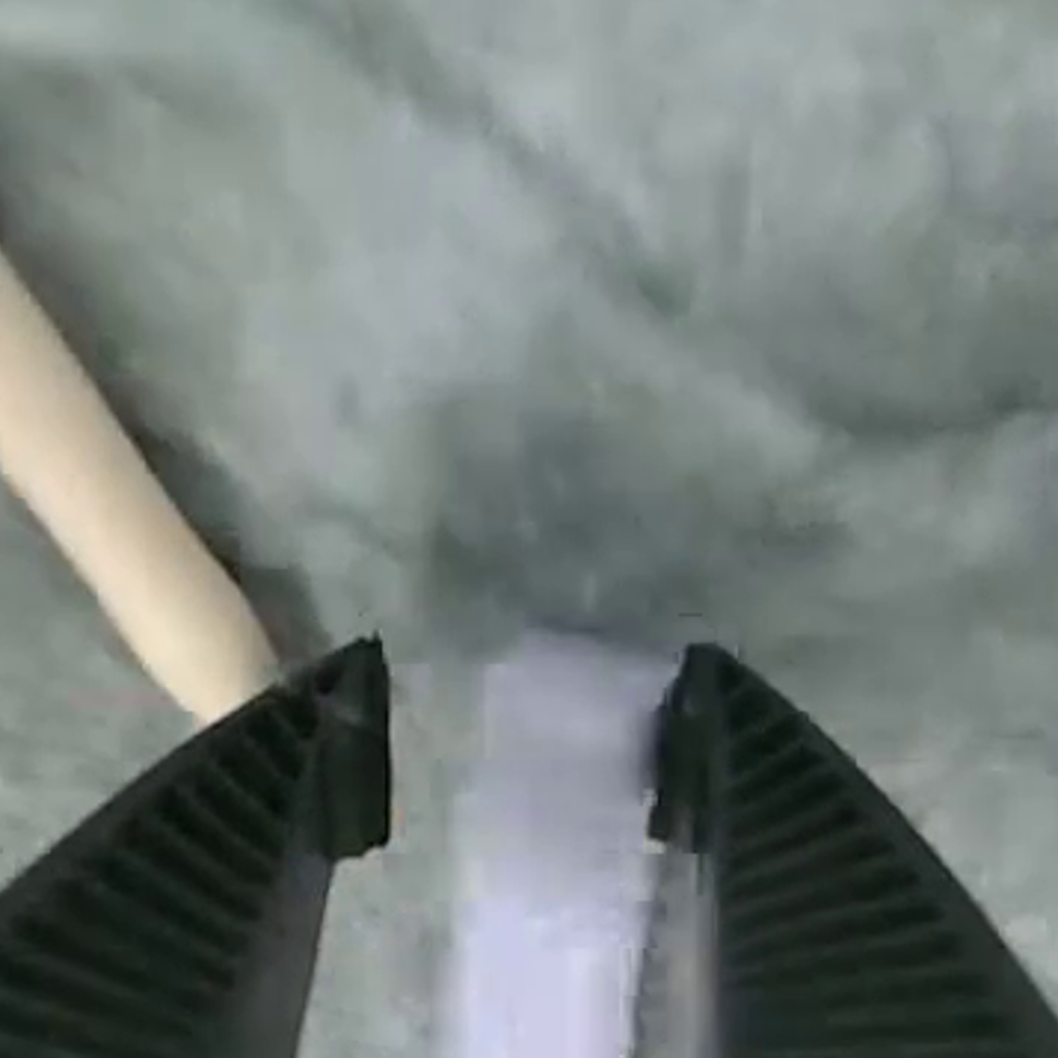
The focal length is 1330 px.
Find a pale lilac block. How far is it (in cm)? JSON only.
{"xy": [552, 917], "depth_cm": 12.9}
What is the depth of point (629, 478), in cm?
12.7
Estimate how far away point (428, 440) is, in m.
0.13
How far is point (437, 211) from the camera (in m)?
0.12
